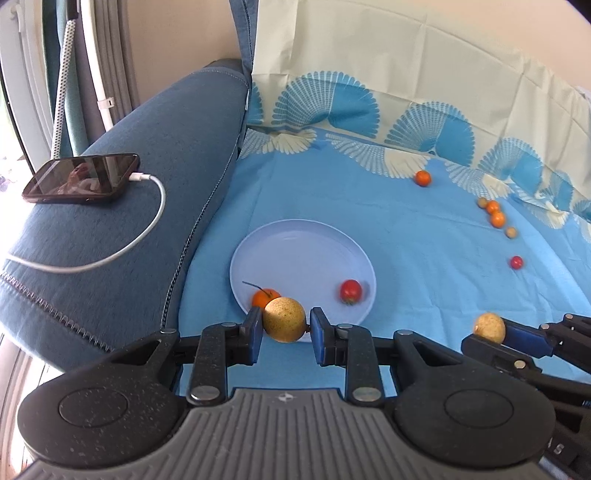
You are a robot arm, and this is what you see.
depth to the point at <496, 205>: 20 inches
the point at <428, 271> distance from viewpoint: 16 inches
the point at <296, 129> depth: 25 inches
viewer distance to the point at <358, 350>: 3 inches
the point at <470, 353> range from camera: 6 inches
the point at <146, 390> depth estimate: 2 inches
